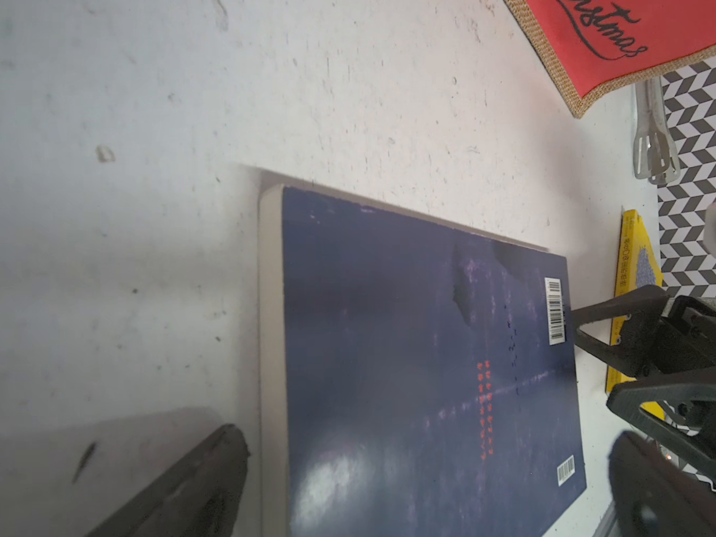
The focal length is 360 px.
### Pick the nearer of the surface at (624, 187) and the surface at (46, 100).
surface at (46, 100)

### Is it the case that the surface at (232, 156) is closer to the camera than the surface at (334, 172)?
Yes.

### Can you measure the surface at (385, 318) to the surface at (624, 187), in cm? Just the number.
46.1

